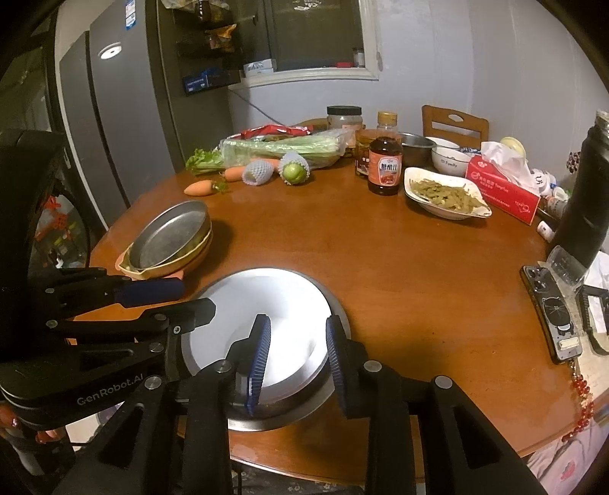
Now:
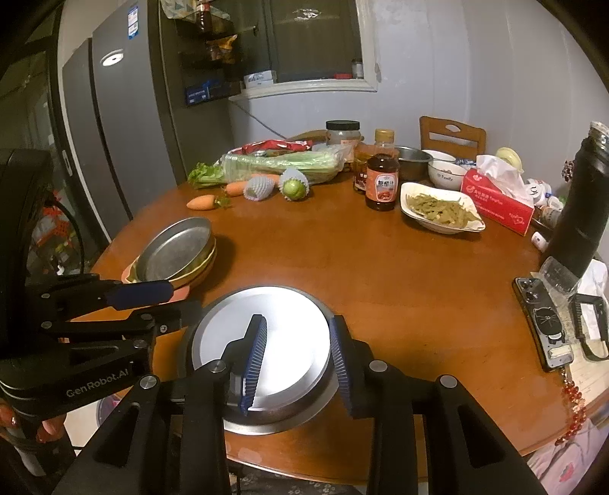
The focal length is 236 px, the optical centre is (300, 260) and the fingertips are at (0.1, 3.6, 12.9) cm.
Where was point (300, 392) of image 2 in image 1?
[298, 384]
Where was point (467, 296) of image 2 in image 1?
[475, 283]
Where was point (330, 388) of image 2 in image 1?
[329, 382]
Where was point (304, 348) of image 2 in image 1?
[303, 334]
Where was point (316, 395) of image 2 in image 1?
[315, 388]
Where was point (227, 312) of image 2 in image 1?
[222, 295]
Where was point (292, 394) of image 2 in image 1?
[290, 387]
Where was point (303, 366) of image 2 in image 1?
[301, 357]
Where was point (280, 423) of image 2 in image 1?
[276, 418]
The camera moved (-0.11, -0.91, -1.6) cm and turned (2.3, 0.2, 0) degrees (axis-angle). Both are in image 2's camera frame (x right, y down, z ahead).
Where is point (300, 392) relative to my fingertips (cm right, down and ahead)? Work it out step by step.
In image 1: (298, 384)
Lens distortion: too large to triangulate
Estimated depth ≈ 13.6 cm
Right of the camera ≈ 0.0 cm
Down from the camera ≈ 8.6 cm
Offset = (right, down, depth) − fingertips = (0.0, 8.6, 13.6) − (0.1, 3.6, 12.9) = (-0.1, 5.0, 0.7) cm
Is that point where the fingertips would close? no
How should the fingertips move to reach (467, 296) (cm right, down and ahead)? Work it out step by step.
In image 1: (475, 283)
Lens distortion: too large to triangulate
Estimated depth ≈ 24.7 cm
Right of the camera ≈ 21.7 cm
Down from the camera ≈ 4.7 cm
Offset = (right, down, depth) − fingertips = (21.7, 4.7, 24.7) − (0.1, 3.6, 12.9) = (21.6, 1.1, 11.8) cm
Is that point where the fingertips would close? no
